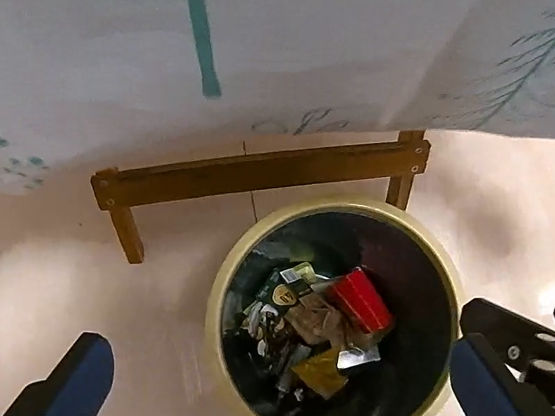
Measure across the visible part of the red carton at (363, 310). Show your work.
True size: about 8.1 cm
Edges: (343, 276), (377, 332)
Size in pixels = sqrt((377 - 343)^2 + (332 - 276)^2) = 66 px
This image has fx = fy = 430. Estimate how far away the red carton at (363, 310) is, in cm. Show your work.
Depth = focal length * true size / size in pixels = 430 * 8.1 / 66 = 52.8 cm
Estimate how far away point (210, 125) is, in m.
0.14
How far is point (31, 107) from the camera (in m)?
0.10
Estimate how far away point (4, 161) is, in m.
0.13
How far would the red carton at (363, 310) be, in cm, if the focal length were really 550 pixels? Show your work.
Depth = focal length * true size / size in pixels = 550 * 8.1 / 66 = 67.5 cm
